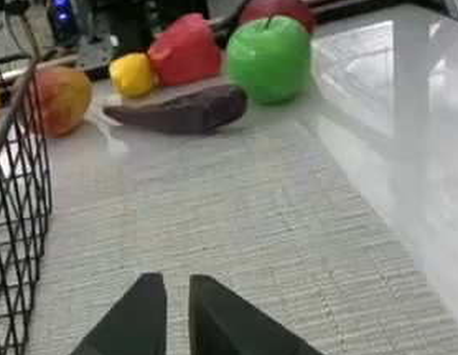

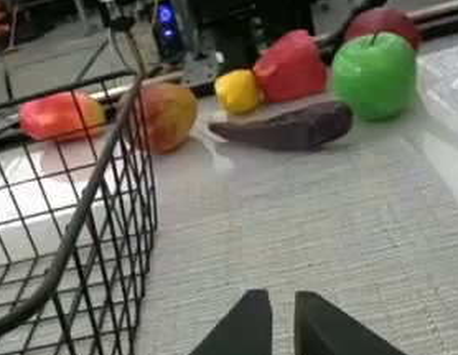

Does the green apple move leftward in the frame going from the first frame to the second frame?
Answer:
no
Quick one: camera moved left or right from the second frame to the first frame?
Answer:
right
